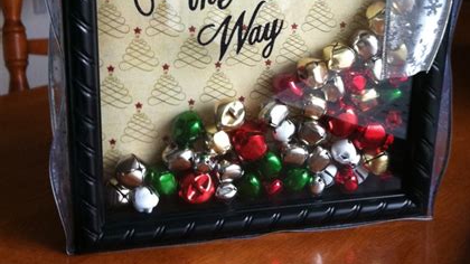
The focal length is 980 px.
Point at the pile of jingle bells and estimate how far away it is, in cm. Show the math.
Position in the image: (280, 134)
Edges: (110, 204), (398, 83)
Size in the image = √((398 - 110)² + (204 - 83)²) = 312 px
Actual size ≈ 20.7 cm
Distance from the camera = focal length × actual size / size in the image = 980 × 20.7 / 312 = 65.0 cm
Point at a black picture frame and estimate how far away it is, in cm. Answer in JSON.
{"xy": [87, 60], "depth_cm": 58.8}
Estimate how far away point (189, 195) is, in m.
0.623
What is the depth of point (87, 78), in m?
0.591
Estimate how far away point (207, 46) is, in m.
0.630
